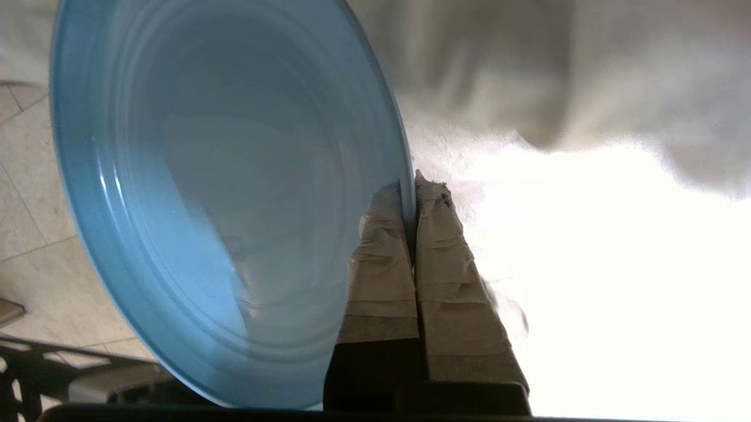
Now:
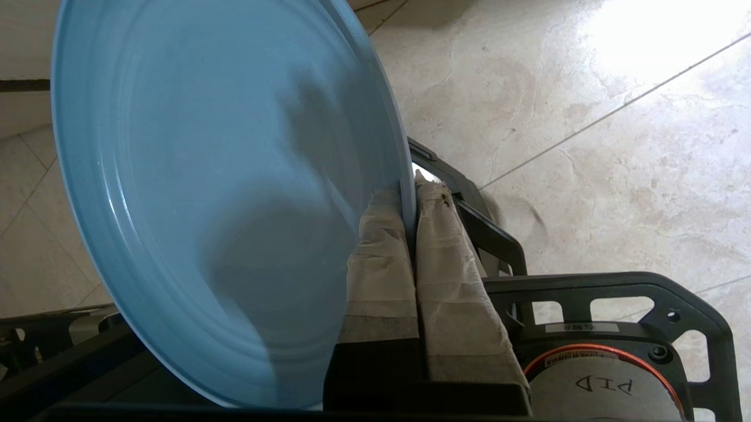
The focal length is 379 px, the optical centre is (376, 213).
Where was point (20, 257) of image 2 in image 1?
out of view
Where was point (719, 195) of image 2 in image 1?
[688, 354]
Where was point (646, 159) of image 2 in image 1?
[640, 307]
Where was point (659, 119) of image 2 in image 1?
[663, 278]
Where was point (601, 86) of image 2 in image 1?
[624, 234]
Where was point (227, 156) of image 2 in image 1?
out of view
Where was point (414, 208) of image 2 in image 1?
on the gripper
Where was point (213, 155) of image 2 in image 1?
out of view
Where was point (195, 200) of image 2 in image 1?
out of view
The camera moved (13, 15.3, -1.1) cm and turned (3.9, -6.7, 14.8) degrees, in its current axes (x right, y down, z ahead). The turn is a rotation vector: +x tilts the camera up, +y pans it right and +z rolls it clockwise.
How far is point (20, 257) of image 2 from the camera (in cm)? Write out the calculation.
Match in image 1: out of view, so can't triangulate
Estimated depth ≈ 125.0 cm
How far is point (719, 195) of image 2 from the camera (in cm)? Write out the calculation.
Match in image 1: (688, 354)
Lens distortion: small
With the camera's turn undone = (688, 354) rotated by (-3.9, 6.7, -14.8) degrees = (814, 299)
Shift in y = 299 − 195 = 104 px
Pixels from centre = 299 − 213 = 86 px
Depth = (focal length × move down − pixels from centre × move ahead) ÷ shift = (379 × 15.3 − 86 × (-1.1)) ÷ 104 = (5798.7 − (-94.6)) ÷ 104 = 5893.3 ÷ 104 = 56.7 cm
